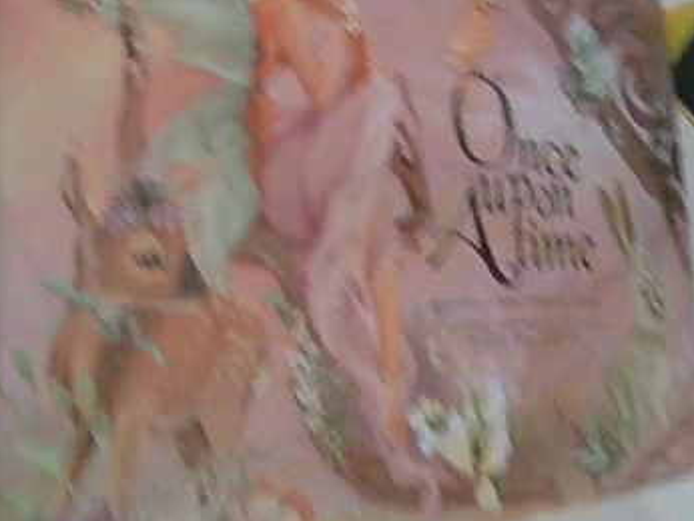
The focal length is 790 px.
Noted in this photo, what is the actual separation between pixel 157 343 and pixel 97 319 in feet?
0.04

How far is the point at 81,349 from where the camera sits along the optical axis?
0.14 meters

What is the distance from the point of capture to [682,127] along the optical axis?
47.4 cm

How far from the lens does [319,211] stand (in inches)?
7.01

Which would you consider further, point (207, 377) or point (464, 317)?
point (464, 317)

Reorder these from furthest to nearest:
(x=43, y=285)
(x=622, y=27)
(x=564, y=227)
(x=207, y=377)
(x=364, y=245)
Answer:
(x=622, y=27) > (x=564, y=227) > (x=364, y=245) > (x=207, y=377) > (x=43, y=285)

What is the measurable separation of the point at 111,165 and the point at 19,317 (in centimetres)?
3.3

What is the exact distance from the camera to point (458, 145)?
212 millimetres

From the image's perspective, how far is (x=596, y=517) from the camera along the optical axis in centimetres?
37.6

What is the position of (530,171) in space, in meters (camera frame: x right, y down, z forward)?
(0.053, -0.026, 0.232)

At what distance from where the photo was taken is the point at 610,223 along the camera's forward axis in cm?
25.5

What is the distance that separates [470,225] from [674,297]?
103mm

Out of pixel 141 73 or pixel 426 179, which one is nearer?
pixel 141 73

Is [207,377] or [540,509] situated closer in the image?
[207,377]

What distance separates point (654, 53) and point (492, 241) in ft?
0.40

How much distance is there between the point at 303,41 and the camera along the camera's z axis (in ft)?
0.59

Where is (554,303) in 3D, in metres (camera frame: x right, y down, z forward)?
(0.060, 0.012, 0.232)

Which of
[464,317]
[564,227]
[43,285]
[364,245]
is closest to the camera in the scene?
[43,285]

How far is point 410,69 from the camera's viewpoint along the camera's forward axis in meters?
0.20

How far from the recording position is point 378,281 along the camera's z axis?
0.19m

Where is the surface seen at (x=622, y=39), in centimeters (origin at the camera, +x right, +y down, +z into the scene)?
(9.5, -7.7, 27.3)

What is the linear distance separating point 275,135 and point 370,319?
0.05 meters

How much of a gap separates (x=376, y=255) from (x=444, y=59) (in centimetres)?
6.1
